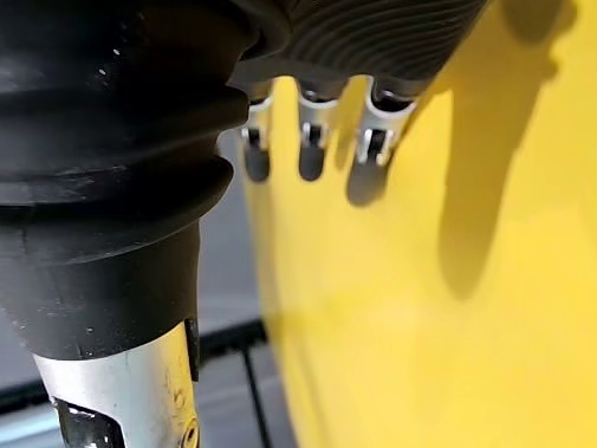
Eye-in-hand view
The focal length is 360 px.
point (564, 242) z-depth	92mm
dist point (14, 292) to point (532, 181)	121mm
range to point (14, 292)	61mm
range to point (565, 155)	92mm
point (532, 181)-to-point (428, 253) depth gap	39mm
